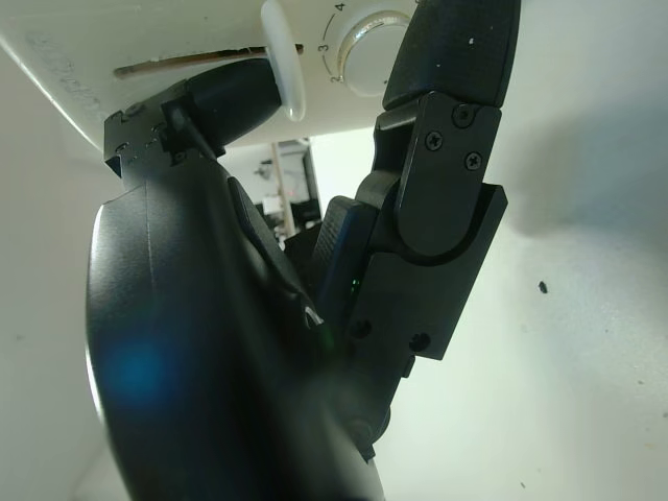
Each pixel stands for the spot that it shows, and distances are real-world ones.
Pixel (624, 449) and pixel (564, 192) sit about 82 millimetres from each other.
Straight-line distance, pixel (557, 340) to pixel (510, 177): 60 millimetres.
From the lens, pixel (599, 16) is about 73 millimetres away.
